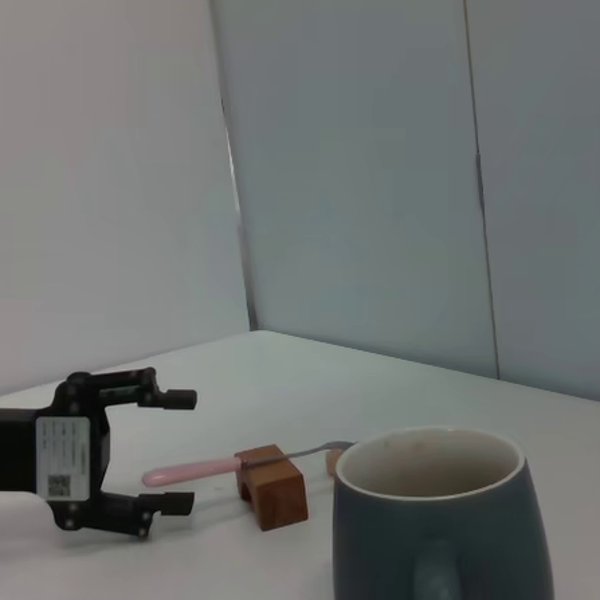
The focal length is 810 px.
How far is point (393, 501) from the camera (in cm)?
30.1
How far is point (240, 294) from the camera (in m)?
1.059
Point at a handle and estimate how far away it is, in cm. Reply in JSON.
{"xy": [436, 569], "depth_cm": 28.9}
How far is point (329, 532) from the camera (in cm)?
47.9
